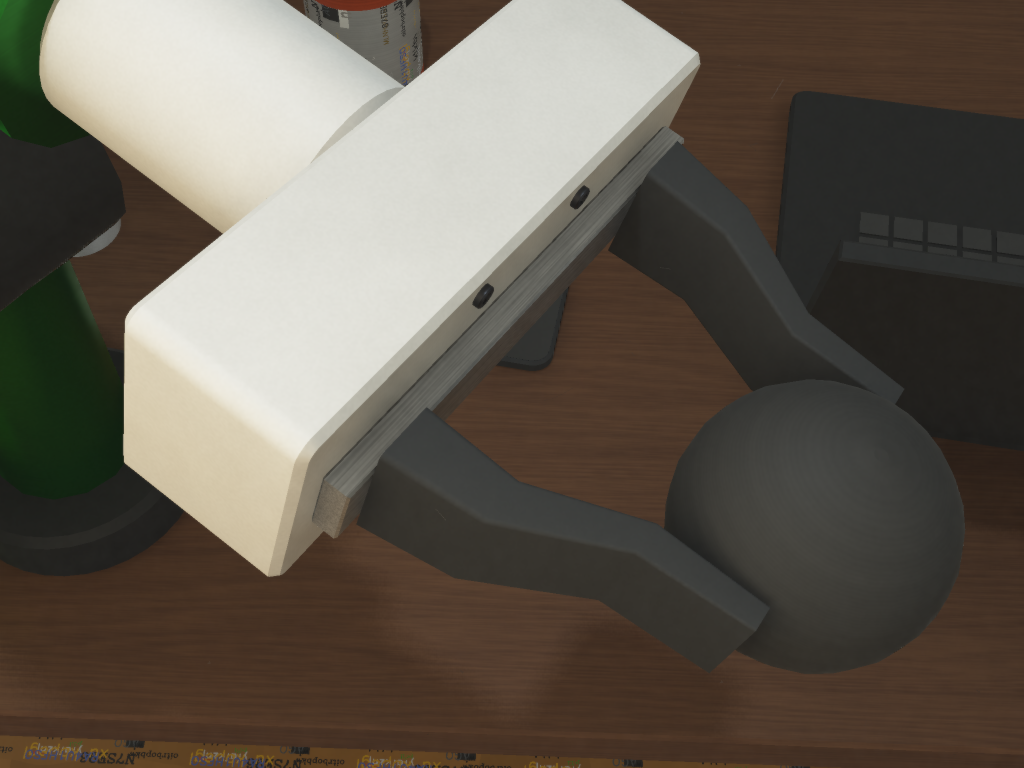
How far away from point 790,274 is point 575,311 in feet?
0.40

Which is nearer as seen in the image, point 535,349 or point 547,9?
point 547,9

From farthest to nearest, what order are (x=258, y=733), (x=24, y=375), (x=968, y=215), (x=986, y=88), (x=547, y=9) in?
(x=986, y=88) → (x=968, y=215) → (x=258, y=733) → (x=24, y=375) → (x=547, y=9)

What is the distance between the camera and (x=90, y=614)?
1.975ft

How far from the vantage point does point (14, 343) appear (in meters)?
0.51

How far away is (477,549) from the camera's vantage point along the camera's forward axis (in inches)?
8.97

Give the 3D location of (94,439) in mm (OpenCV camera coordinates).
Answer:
(-188, 25, 578)

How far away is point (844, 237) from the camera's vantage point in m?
0.72

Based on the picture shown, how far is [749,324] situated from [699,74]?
58.2 centimetres

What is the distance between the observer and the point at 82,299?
539 millimetres

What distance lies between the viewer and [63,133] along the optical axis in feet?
0.95

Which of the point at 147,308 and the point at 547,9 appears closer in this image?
the point at 147,308

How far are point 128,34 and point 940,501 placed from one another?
17.7cm

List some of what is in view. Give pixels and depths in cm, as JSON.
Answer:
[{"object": "ball", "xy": [822, 521], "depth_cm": 22.3}]

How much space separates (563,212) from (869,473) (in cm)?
7.8

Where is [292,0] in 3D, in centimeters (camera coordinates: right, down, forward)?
(-14.7, -25.7, 86.0)

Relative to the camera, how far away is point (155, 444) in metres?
0.23

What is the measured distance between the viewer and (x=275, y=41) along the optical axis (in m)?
0.25
